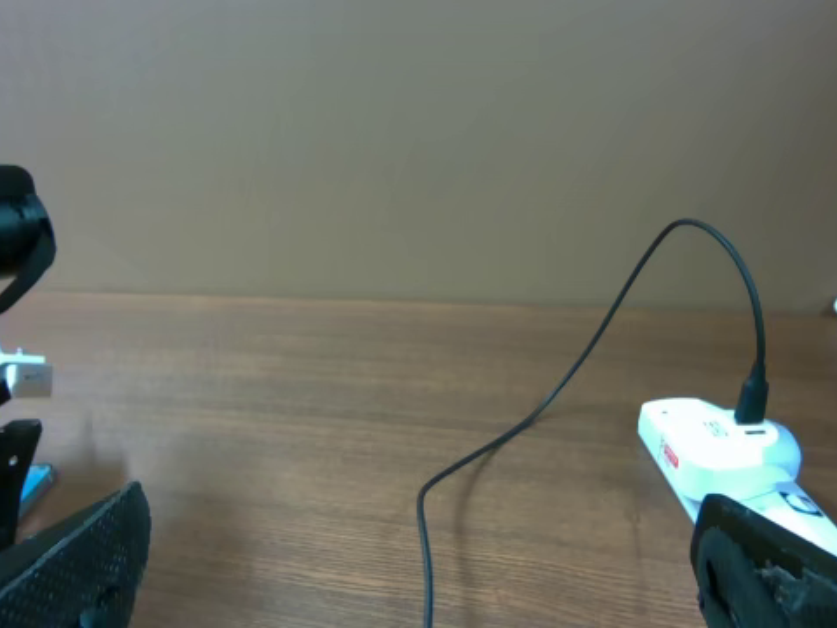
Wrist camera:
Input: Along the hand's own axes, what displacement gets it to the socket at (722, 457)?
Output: 16.2 centimetres right, 12.7 centimetres down and 17.4 centimetres forward
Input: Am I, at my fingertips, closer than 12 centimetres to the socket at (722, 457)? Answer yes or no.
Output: no
